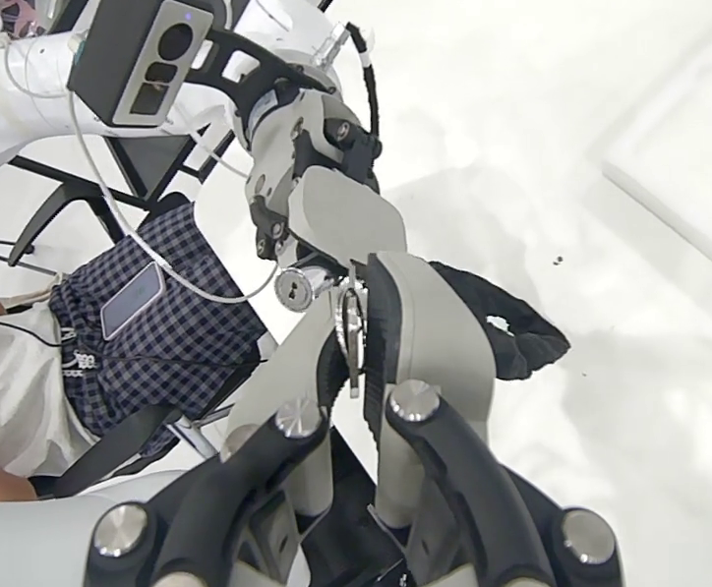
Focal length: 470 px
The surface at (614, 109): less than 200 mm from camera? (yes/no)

no

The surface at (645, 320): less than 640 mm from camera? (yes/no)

yes

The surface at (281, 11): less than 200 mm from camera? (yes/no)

no

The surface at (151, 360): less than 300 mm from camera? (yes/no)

no

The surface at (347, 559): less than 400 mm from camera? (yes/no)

no

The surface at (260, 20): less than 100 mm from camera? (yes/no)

no

